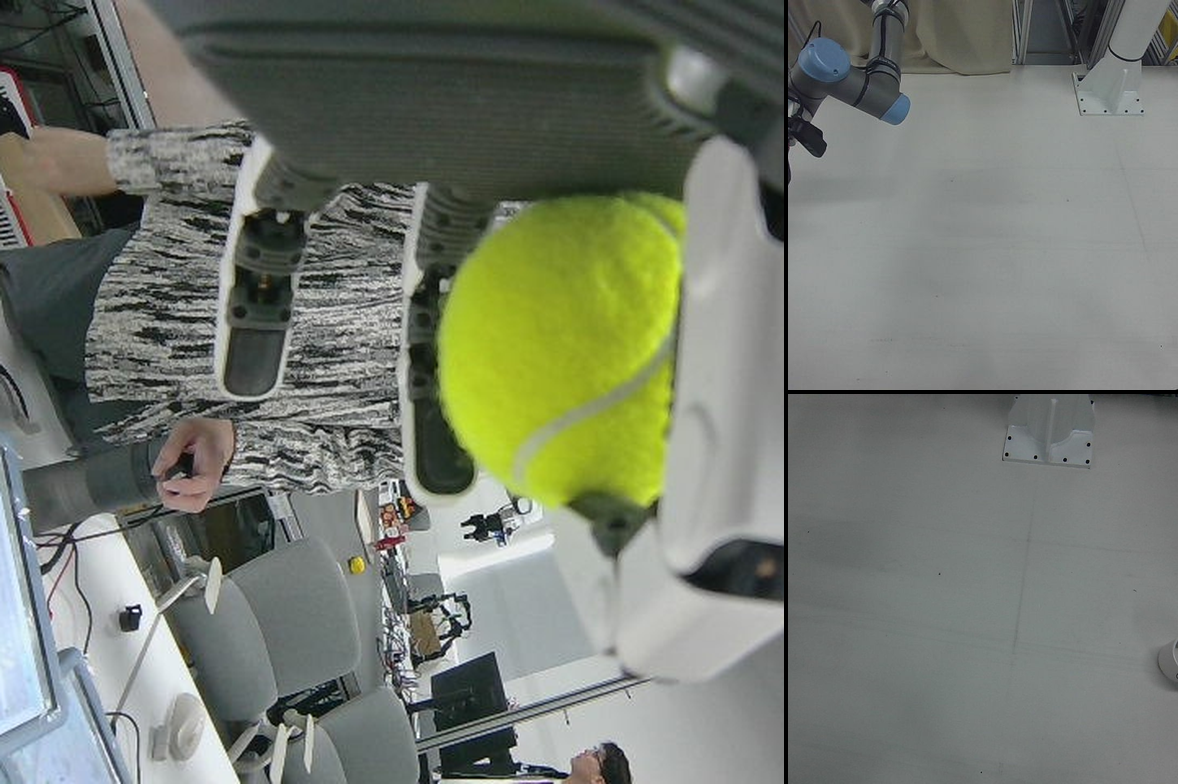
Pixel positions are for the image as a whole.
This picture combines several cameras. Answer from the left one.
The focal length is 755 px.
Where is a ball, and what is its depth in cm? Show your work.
Position in the image: (567, 368)
Opposite edges: (542, 502), (569, 198)
Size in pixels = sqrt((569 - 542)**2 + (502 - 198)**2) = 305 px
True size ~ 4.3 cm
Depth = focal length * true size / size in pixels = 755 * 4.3 / 305 = 10.6 cm
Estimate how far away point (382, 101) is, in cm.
8.8
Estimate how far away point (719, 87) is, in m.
0.075
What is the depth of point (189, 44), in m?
0.082
